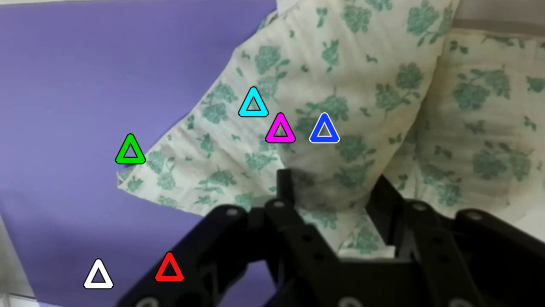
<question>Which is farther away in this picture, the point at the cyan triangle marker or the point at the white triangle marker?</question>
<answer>point at the white triangle marker</answer>
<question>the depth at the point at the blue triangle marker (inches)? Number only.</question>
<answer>6.0</answer>
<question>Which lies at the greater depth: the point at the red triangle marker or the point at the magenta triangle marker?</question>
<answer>point at the magenta triangle marker</answer>
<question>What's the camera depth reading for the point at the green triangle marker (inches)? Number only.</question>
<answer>8.1</answer>
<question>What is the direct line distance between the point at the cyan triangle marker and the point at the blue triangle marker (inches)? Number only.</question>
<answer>1.6</answer>
